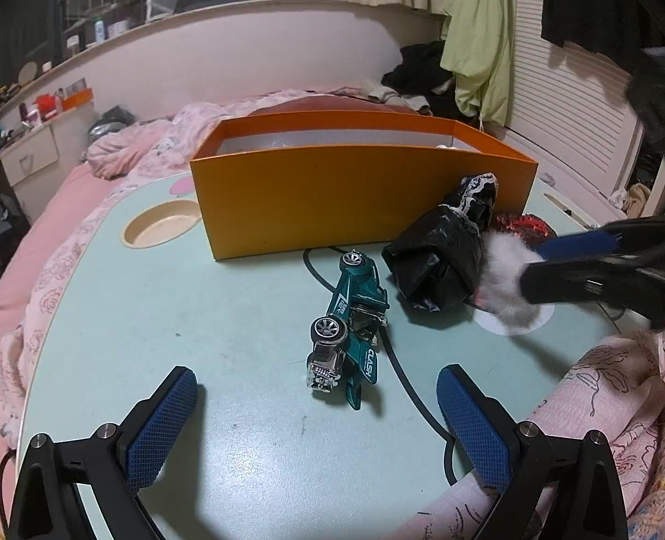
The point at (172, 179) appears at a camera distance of 28.5 centimetres.
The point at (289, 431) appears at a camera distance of 9.5 centimetres.
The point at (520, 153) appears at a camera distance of 18.3 centimetres.
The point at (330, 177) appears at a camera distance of 15.6 centimetres.
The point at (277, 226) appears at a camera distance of 16.7 centimetres.
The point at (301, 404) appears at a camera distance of 10.4 centimetres.
